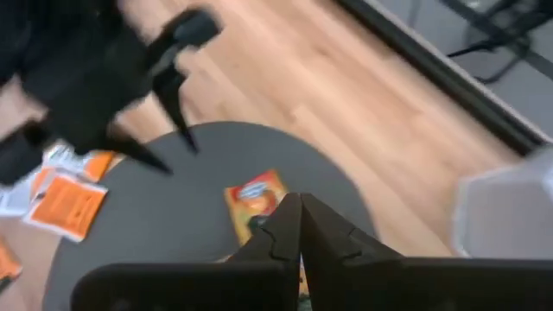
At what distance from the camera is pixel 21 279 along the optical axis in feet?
1.04

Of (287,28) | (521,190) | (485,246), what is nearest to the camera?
(521,190)

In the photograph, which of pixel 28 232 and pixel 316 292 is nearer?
pixel 316 292

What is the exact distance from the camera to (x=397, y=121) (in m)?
0.33

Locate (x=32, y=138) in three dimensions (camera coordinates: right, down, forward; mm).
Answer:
(-156, -12, 179)

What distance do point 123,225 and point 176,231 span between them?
0.216 ft

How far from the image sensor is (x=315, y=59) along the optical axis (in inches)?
14.42

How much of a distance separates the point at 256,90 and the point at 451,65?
0.24 m

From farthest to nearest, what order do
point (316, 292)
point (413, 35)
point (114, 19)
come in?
point (413, 35) → point (114, 19) → point (316, 292)

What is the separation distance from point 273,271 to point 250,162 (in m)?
0.30

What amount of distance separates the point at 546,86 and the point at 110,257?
1612 millimetres

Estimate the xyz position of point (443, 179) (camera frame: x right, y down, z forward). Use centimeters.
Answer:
(18.8, 2.4, 30.8)

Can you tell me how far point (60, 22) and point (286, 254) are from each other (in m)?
0.19

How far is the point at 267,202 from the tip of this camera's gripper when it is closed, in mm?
190

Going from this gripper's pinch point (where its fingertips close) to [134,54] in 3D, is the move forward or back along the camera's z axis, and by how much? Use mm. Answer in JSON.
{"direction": "forward", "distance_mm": 45}

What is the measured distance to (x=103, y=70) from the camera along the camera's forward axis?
0.490 ft

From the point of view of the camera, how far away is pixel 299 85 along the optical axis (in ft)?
1.17

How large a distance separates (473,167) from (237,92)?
0.29 metres

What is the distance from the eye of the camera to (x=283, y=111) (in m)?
0.35

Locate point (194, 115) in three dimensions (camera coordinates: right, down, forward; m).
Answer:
(-0.102, -0.054, 0.359)

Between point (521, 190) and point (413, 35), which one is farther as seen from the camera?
point (413, 35)

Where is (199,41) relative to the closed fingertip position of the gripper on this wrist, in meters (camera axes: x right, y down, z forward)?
(-0.064, -0.101, 0.090)

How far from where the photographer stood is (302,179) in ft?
1.05

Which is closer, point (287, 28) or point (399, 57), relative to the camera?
point (399, 57)

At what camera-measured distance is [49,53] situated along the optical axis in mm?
155

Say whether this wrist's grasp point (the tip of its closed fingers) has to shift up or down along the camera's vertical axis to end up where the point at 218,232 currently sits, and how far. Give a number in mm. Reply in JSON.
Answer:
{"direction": "down", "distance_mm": 65}

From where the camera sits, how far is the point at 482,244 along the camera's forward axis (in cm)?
24.5
